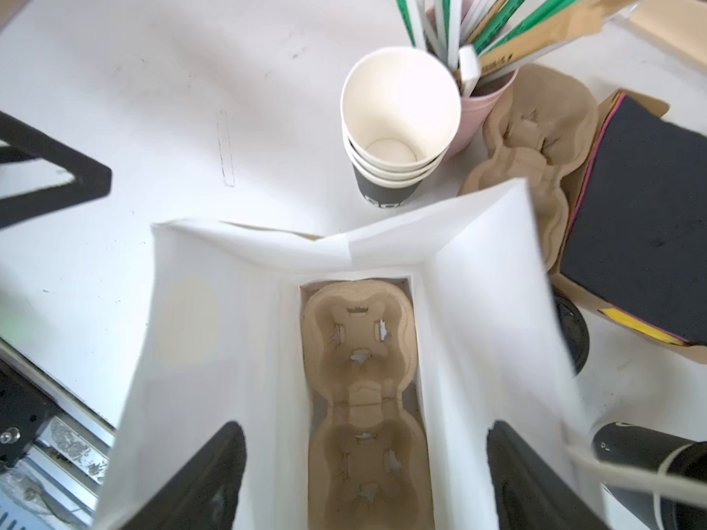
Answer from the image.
From where the camera is, is pixel (625, 237) the more distant one compared to pixel (243, 159)?
Answer:
No.
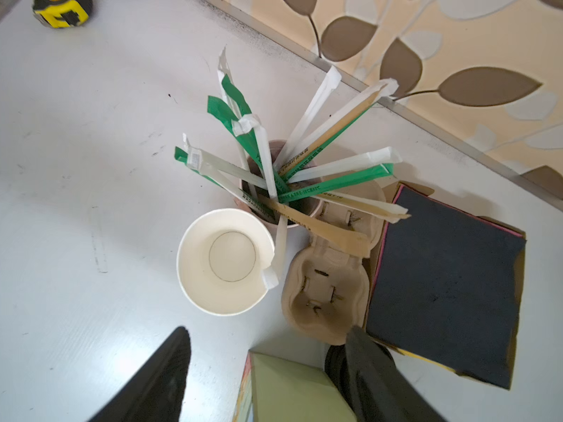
From where the camera is, is pixel (316, 45) the more distant one compared to pixel (341, 16)?
Answer:
Yes.
